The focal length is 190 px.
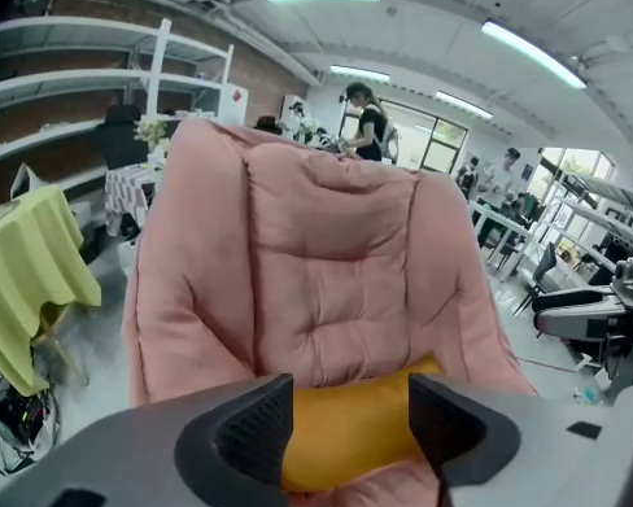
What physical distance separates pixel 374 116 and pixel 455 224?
5.464 ft

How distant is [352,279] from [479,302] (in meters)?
0.287

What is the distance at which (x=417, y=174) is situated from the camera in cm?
44.8

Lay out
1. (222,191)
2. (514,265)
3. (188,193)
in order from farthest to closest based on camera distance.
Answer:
1. (514,265)
2. (222,191)
3. (188,193)

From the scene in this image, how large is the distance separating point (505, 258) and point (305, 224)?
3.573 metres

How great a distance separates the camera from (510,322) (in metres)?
1.356

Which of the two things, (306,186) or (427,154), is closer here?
(306,186)

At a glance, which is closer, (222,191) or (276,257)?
(222,191)

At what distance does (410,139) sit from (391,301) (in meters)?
5.543

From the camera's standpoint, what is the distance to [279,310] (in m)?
0.351

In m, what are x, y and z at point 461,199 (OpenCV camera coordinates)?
(0.357, -0.150, 0.413)

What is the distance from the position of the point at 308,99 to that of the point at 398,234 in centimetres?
551.6

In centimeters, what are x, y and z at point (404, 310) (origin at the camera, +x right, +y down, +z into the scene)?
(20.5, 13.3, 41.9)

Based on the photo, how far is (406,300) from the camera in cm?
42.8

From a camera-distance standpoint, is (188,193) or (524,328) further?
(524,328)

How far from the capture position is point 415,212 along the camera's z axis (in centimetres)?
43.6

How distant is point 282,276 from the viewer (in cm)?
36.1

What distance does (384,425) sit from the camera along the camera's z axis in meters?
0.216

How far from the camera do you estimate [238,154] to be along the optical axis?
0.326 meters

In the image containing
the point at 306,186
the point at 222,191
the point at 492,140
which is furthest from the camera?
the point at 492,140

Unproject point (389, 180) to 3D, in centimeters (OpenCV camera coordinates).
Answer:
(15.1, -15.9, 39.5)

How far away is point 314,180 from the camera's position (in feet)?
1.161

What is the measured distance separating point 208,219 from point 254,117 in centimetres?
426.2
